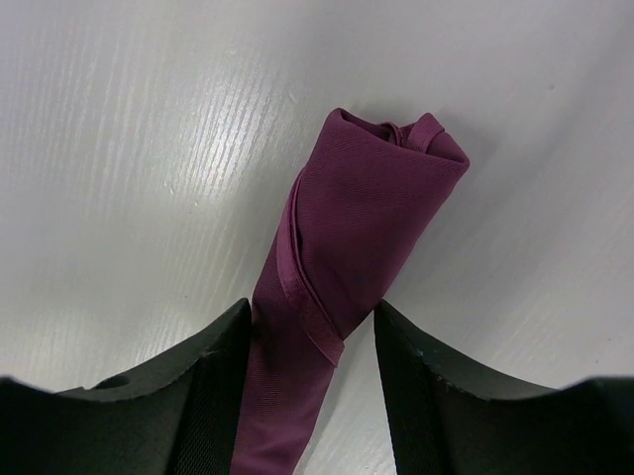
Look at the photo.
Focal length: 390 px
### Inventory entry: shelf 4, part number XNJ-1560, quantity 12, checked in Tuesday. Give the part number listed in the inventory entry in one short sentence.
The part number is XNJ-1560.

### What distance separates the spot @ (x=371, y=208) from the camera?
approx. 116 mm

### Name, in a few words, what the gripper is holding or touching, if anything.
a folded maroon cloth item

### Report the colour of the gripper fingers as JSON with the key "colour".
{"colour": "black"}

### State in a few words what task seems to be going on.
handling a folded piece of cloth

